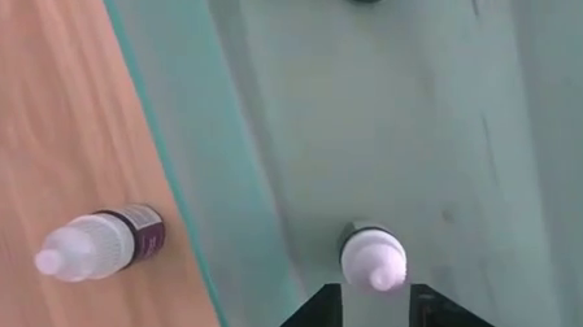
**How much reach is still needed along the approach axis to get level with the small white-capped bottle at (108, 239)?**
0.008 m

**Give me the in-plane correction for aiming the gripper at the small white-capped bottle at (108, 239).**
left by 0.072 m, up by 0.014 m

